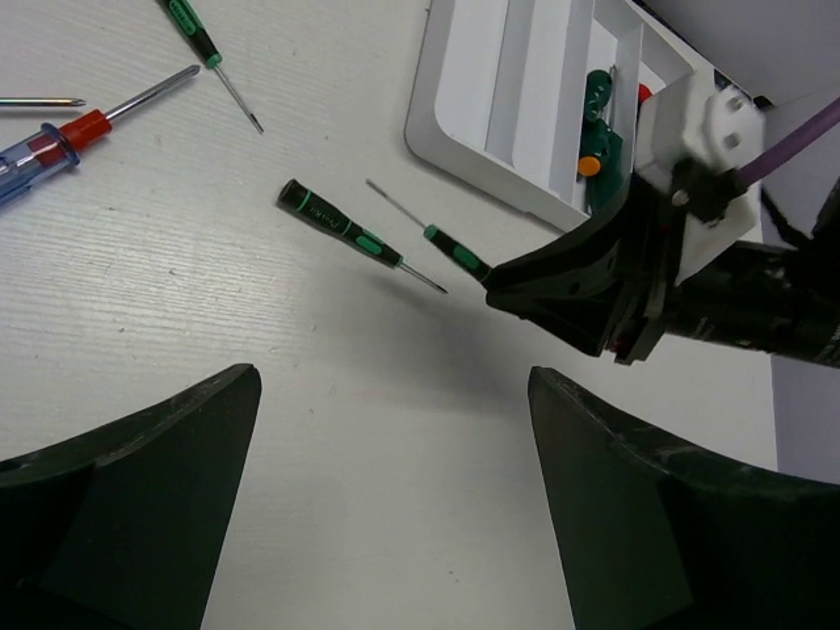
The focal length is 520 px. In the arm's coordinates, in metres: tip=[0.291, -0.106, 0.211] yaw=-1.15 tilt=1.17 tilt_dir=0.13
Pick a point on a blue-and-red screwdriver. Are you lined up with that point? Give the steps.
Blue-and-red screwdriver: at (50, 151)
Going straight down, the gripper lands at: (217, 399)
Gap right in the picture ≈ -0.098 m
Gap up in the picture ≈ 0.123 m
Picture right, in the arm's axes = (cos(yaw), sin(yaw)) = (cos(-1.15), sin(-1.15)) = (0.408, -0.913)
Picture up, in the arm's axes = (-sin(yaw), cos(yaw)) = (0.913, 0.408)
Move = gap right × picture right + gap up × picture up = -0.098 × (0.408, -0.913) + 0.123 × (0.913, 0.408) = (0.072, 0.140) m
Target = tip + move = (0.291, -0.106) + (0.072, 0.140) = (0.363, 0.034) m
Length of the move = √(0.072² + 0.140²) = 0.157 m
Lined up (within 0.02 m)? 0.157 ≥ 0.02, so no
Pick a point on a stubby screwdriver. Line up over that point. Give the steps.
Stubby screwdriver: at (313, 209)
Going straight down, the gripper lands at: (217, 399)
Gap right in the picture ≈ 0.050 m
Gap up in the picture ≈ 0.130 m
Picture right, in the arm's axes = (cos(yaw), sin(yaw)) = (cos(-1.15), sin(-1.15)) = (0.408, -0.913)
Picture up, in the arm's axes = (-sin(yaw), cos(yaw)) = (0.913, 0.408)
Move = gap right × picture right + gap up × picture up = 0.050 × (0.408, -0.913) + 0.130 × (0.913, 0.408) = (0.139, 0.007) m
Target = tip + move = (0.291, -0.106) + (0.139, 0.007) = (0.430, -0.099) m
Length of the move = √(0.139² + 0.007²) = 0.139 m
Lined up before moving (within 0.02 m)? 0.139 ≥ 0.02, so no
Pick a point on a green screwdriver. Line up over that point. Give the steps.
Green screwdriver: at (453, 250)
Going straight down, the gripper lands at: (217, 399)
Gap right in the picture ≈ 0.116 m
Gap up in the picture ≈ 0.094 m
Picture right, in the arm's axes = (cos(yaw), sin(yaw)) = (cos(-1.15), sin(-1.15)) = (0.408, -0.913)
Picture up, in the arm's axes = (-sin(yaw), cos(yaw)) = (0.913, 0.408)
Move = gap right × picture right + gap up × picture up = 0.116 × (0.408, -0.913) + 0.094 × (0.913, 0.408) = (0.133, -0.068) m
Target = tip + move = (0.291, -0.106) + (0.133, -0.068) = (0.424, -0.174) m
Length of the move = √(0.133² + (-0.068)²) = 0.149 m
Lined up before moving (within 0.02 m)? 0.149 ≥ 0.02, so no
